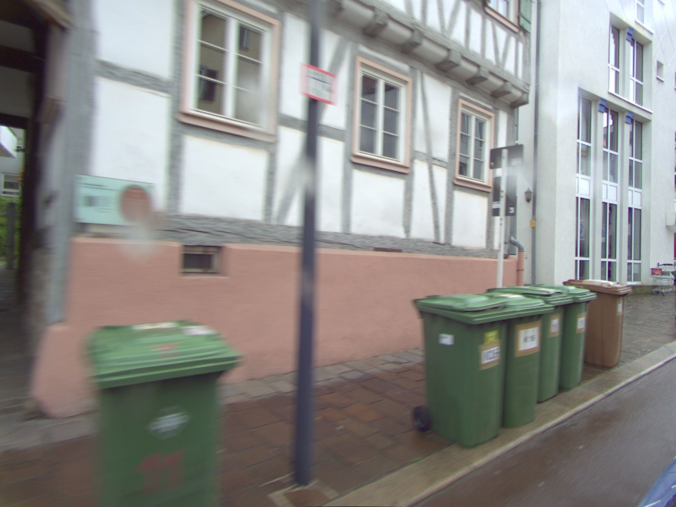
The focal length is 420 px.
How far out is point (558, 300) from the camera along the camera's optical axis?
3963mm

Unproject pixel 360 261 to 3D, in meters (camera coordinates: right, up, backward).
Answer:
(0.29, -0.10, -5.48)

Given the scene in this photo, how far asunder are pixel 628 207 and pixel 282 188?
14021 millimetres

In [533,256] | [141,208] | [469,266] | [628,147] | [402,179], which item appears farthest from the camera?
[628,147]

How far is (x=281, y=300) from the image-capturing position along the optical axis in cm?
480

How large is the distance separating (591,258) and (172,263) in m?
13.4

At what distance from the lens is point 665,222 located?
49.8ft

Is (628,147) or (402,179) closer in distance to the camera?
(402,179)

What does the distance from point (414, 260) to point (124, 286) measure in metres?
3.75

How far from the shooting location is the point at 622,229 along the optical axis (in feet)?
46.2

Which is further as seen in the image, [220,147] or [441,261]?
[441,261]

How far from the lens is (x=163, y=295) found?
4.04 m

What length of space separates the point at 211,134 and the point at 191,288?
1552mm

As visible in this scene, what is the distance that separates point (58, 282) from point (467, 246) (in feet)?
18.8

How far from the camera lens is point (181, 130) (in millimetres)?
4255

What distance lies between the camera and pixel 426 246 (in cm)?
644

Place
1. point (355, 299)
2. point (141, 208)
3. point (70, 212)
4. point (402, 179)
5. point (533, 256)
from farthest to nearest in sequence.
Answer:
point (533, 256) > point (402, 179) > point (355, 299) > point (141, 208) > point (70, 212)

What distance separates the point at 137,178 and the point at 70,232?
28.5 inches

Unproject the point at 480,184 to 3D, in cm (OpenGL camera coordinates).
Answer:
(246, 115, -717)

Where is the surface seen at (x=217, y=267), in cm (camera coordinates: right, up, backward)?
(-131, -15, -461)

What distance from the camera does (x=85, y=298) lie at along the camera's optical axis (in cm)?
367

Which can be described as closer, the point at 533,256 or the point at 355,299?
the point at 355,299

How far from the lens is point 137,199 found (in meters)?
3.97
